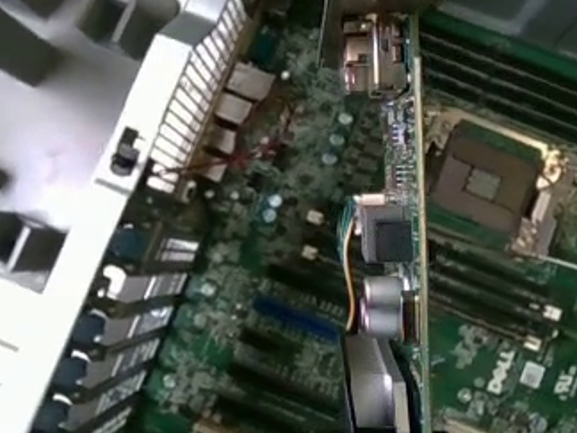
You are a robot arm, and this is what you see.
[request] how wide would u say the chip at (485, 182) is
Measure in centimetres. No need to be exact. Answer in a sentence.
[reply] For the chip at (485, 182), the width is 6 centimeters.
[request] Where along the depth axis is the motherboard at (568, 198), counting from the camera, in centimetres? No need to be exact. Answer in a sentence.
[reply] From where the picture was taken, the motherboard at (568, 198) is about 42 centimeters away.
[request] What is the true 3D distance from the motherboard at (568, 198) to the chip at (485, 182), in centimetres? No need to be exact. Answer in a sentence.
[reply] The motherboard at (568, 198) and the chip at (485, 182) are 5 centimeters apart.
